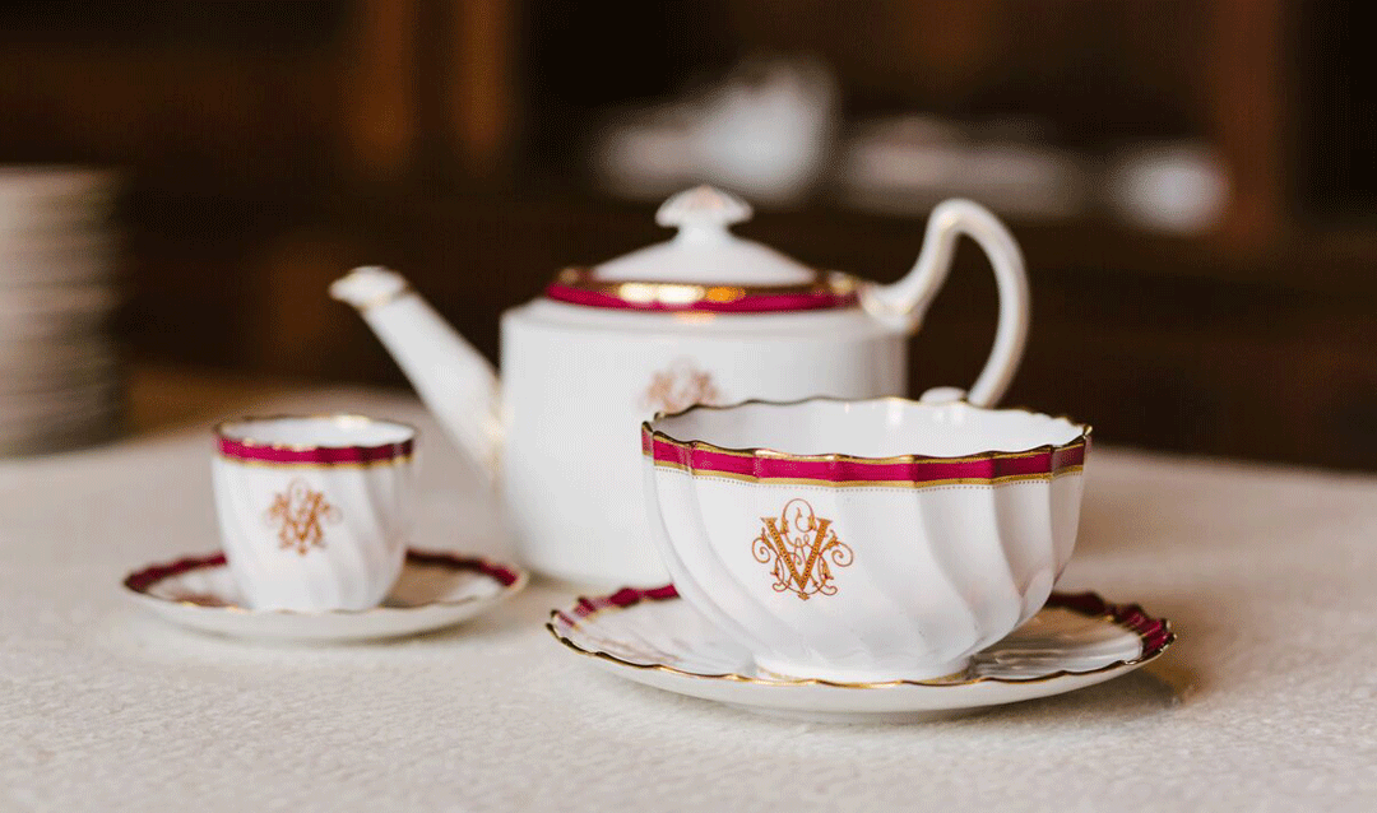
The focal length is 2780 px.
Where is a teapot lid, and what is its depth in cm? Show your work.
Position in the image: (705, 269)
Opposite edges: (568, 269), (854, 279)
Size in pixels = √((854 - 568)² + (279 - 269)²) = 286 px
True size ≈ 8.7 cm
Depth = focal length × true size / size in pixels = 2780 × 8.7 / 286 = 84.6 cm
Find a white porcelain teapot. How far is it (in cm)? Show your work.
Position in the image: (667, 363)
Opposite edges: (446, 424), (1019, 264)
Size in pixels = √((1019 - 446)² + (424 - 264)²) = 595 px
True size ≈ 18.0 cm
Depth = focal length × true size / size in pixels = 2780 × 18.0 / 595 = 84.1 cm
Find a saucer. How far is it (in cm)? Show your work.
Position in the image: (733, 678)
Opposite edges: (551, 628), (1163, 651)
Size in pixels = √((1163 - 551)² + (651 - 628)²) = 612 px
True size ≈ 16.0 cm
Depth = focal length × true size / size in pixels = 2780 × 16.0 / 612 = 72.7 cm
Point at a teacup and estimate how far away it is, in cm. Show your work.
Position in the image: (865, 525)
Opposite edges: (650, 521), (1076, 530)
Size in pixels = √((1076 - 650)² + (530 - 521)²) = 426 px
True size ≈ 10.5 cm
Depth = focal length × true size / size in pixels = 2780 × 10.5 / 426 = 68.5 cm
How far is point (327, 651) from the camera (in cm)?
76.1
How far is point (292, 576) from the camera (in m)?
0.774
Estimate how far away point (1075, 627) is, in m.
0.752
